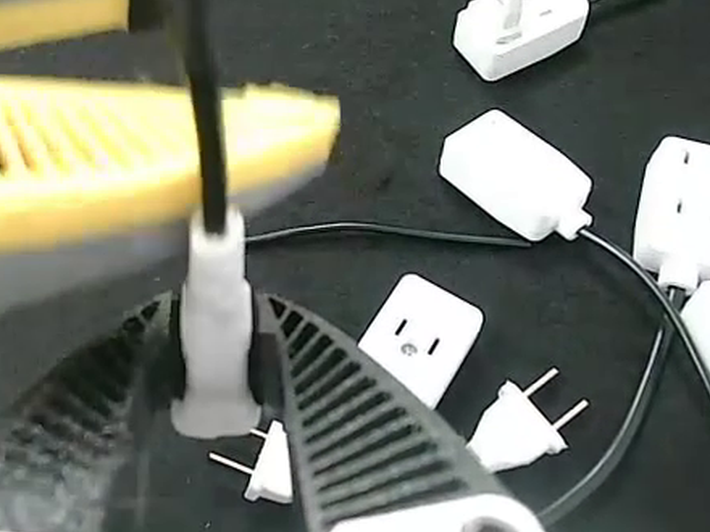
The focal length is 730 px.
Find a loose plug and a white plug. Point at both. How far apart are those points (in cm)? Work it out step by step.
Loose plug: pixel (520, 423), depth ≈ 22.6 cm
White plug: pixel (217, 284), depth ≈ 9.8 cm
Difference in the image plane ≈ 10.4 cm
Depth difference = 22.6 - 9.8 = 12.8 cm
Straight-line distance = √(difference in the image plane² + depth difference²) = √(10.4² + 12.8²) = 16.5 cm
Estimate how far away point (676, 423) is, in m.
0.229
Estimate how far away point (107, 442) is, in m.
0.090
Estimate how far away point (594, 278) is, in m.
0.257
